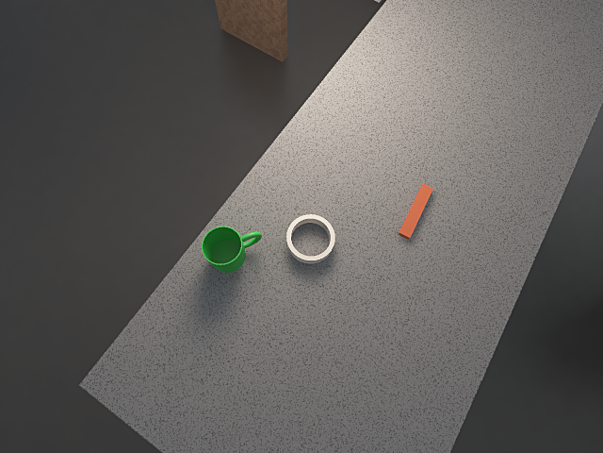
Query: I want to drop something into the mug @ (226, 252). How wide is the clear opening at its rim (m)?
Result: Approx. 0.067 m.
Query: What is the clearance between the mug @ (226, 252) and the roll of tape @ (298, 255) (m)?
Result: Approx. 0.047 m.
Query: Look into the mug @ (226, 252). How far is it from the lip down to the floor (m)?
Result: Approx. 0.065 m.
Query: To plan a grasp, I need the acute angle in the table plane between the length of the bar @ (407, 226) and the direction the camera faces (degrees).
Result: Approx. 25 degrees.
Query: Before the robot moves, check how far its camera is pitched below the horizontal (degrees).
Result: Approx. 70 degrees.
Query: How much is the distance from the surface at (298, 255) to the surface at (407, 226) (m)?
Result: Approx. 0.227 m.
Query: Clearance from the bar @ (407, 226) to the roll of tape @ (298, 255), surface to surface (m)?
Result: Approx. 0.130 m.
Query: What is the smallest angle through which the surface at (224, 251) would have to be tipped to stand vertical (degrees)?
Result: Approx. 90 degrees.
